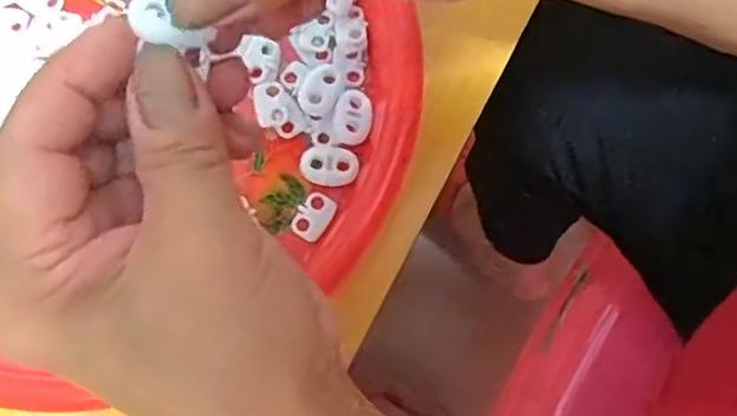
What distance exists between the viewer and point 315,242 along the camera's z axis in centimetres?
27.4

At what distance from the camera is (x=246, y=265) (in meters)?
0.163

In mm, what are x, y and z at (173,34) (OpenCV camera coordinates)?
(-50, -44, 180)

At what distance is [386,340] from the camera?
70.4 centimetres

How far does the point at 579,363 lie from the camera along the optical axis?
1.471 ft

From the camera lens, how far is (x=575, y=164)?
37.8 centimetres

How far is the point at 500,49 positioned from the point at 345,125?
7.5 centimetres

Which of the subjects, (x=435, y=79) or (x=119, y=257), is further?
(x=435, y=79)

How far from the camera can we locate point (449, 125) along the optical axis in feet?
1.035

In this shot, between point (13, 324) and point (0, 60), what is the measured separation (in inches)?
6.34

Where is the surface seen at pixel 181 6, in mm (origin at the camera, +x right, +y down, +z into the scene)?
(-46, -50, 176)

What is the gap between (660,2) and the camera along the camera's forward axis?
23.7cm

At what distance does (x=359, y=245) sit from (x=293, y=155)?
0.048 m

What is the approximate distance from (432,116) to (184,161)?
6.44 inches

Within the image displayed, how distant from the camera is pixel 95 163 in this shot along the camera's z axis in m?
0.189

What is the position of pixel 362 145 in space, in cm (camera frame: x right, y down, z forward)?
(-0.3, -2.4, 28.0)

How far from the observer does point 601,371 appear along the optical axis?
436 mm

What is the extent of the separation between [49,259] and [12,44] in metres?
0.162

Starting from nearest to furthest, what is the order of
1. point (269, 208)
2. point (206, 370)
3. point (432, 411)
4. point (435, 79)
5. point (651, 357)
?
point (206, 370), point (269, 208), point (435, 79), point (651, 357), point (432, 411)

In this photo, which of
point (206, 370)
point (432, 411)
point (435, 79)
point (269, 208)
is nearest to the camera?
point (206, 370)

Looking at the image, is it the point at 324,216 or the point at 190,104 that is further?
the point at 324,216

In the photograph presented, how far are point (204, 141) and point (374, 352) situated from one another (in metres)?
0.547

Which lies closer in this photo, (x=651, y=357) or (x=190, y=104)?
(x=190, y=104)
